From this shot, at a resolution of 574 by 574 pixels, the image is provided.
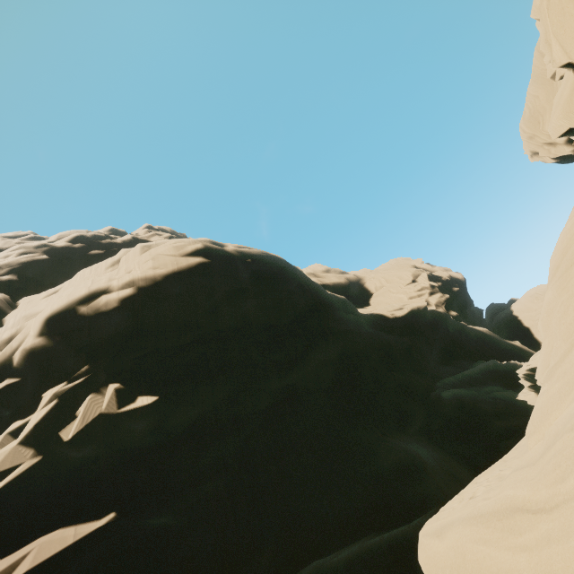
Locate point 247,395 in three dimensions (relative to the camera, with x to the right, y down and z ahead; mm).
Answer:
(-3255, 8814, 23406)

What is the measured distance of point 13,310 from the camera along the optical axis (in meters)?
31.0

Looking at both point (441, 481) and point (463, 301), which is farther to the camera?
point (463, 301)

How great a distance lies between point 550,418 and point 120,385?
22005 mm

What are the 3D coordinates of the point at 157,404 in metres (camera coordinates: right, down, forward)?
(-8.50, 7.73, 18.81)

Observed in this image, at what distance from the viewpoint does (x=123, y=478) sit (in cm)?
1723

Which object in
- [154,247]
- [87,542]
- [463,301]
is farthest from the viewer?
[463,301]

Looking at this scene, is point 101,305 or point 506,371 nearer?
point 101,305

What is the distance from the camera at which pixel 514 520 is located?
4.91 meters

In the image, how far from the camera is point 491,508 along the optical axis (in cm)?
547

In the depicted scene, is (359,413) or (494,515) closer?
(494,515)

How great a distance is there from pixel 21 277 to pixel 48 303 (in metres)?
19.7

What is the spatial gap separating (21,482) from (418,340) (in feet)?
134

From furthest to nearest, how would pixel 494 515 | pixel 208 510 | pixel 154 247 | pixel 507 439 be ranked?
pixel 154 247
pixel 507 439
pixel 208 510
pixel 494 515

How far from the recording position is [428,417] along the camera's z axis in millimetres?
30516

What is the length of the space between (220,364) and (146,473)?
27.9 ft

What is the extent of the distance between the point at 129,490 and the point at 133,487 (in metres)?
0.23

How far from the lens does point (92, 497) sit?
55.5ft

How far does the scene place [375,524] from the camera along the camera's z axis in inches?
711

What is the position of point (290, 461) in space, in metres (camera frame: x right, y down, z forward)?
(0.22, 12.46, 20.50)

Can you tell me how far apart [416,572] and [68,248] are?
181 feet

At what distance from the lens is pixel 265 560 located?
15.9m

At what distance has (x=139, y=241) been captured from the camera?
52219 mm
